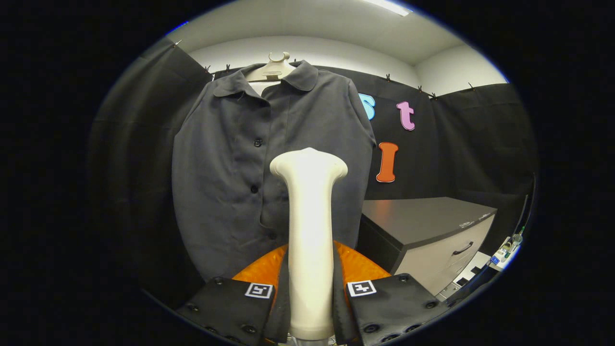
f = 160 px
Operator: The cream garment steamer near [310, 226] and the dark grey button-up shirt near [230, 163]: which of them is farther from the lens?
Robot: the dark grey button-up shirt
Operator: I want to know how far the grey cabinet near [432, 226] is from the camera. I need it in millimetres.
Robot: ~247 mm
Operator: depth from camera for point [237, 216]
I need it in millimetres.
Robot: ~273 mm
Operator: Give me the range from the camera to point [252, 143]. I need it in millimetres.
Robot: ~285 mm
Operator: Point [394, 102] and point [211, 239]: which is further from the camera?
Robot: point [394, 102]
